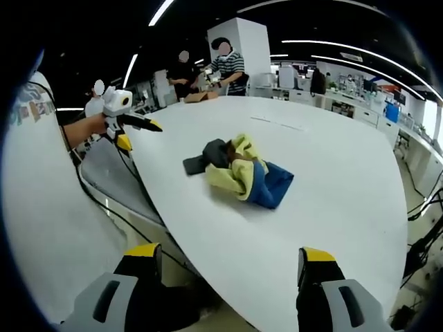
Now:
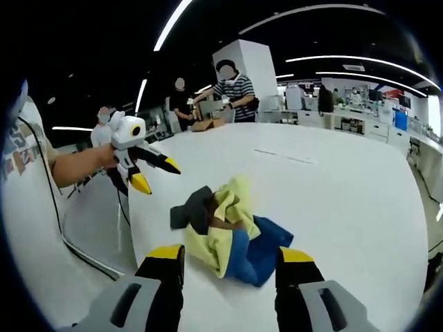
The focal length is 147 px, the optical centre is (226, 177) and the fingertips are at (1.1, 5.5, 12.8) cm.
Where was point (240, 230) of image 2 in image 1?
[258, 163]
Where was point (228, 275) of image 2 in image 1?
[250, 198]
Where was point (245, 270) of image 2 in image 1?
[265, 194]
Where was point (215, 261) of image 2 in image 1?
[240, 187]
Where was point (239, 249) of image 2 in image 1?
[259, 176]
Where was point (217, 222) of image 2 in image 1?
[238, 156]
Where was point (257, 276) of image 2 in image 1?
[273, 199]
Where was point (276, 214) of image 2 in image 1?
[278, 160]
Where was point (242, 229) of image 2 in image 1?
[258, 163]
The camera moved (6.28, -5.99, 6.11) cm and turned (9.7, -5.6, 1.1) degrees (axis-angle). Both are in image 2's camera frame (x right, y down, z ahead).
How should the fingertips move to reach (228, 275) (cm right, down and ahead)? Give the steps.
Match in image 1: (250, 198)
Lens distortion: too large to triangulate
Depth ~ 16.8 cm
Right of the camera ~ 0.2 cm
Down from the camera ~ 13.3 cm
Offset = (right, down, depth) - fingertips = (0.2, 13.3, 16.8) - (1.1, 5.5, 12.8) = (-0.9, 7.8, 4.0) cm
Would closing now pinch that exact spot? no
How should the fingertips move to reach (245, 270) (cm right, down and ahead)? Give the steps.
Match in image 1: (265, 194)
Lens distortion: too large to triangulate
Depth ~ 16.9 cm
Right of the camera ~ 2.6 cm
Down from the camera ~ 12.4 cm
Offset = (right, down, depth) - fingertips = (2.6, 12.4, 16.9) - (1.1, 5.5, 12.8) = (1.5, 6.9, 4.1) cm
Would closing now pinch that exact spot? no
